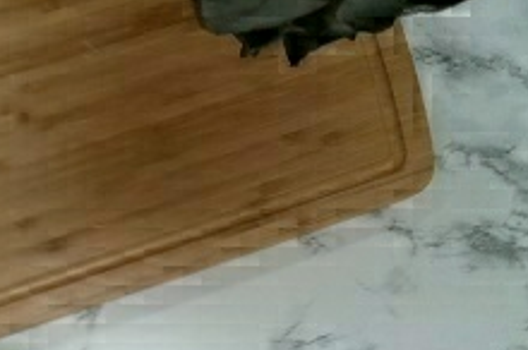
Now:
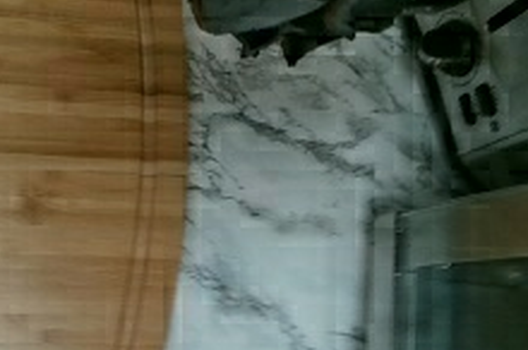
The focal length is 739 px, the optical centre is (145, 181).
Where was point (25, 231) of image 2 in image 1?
[269, 64]
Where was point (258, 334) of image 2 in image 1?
[492, 85]
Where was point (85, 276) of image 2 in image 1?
[335, 82]
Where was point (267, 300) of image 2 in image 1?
[488, 55]
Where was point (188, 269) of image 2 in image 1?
[410, 54]
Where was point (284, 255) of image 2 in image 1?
[485, 13]
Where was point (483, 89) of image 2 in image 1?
out of view
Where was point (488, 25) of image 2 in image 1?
out of view
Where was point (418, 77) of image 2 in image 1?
out of view
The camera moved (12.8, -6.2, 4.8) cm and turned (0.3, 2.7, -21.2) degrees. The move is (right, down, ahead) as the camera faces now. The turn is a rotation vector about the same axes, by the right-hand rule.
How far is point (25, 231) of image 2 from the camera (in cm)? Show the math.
Same point in image 1: (269, 64)
Lens distortion: small
Corrected for the turn = (269, 64) rotated by (-0.3, -2.7, 21.2) degrees = (267, 115)
Disparity in x = 267 - 25 = 242 px
Pixels from centre = 267 - 145 = 122 px
Depth = (focal length · move right - pixels from centre · move ahead) / disparity = (739 · 12.8 - 122 · 4.8) / 242 = (9459.2 - 585.6) / 242 = 8873.6 / 242 = 36.7 cm
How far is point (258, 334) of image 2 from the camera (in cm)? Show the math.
Same point in image 1: (492, 85)
Lens distortion: small
Corrected for the turn = (492, 85) rotated by (-0.3, -2.7, 21.2) degrees = (461, 214)
Disparity in x = 461 - 258 = 203 px
Pixels from centre = 461 - 145 = 316 px
Depth = (focal length · move right - pixels from centre · move ahead) / disparity = (739 · 12.8 - 316 · 4.8) / 203 = (9459.2 - 1516.8) / 203 = 7942.4 / 203 = 39.1 cm
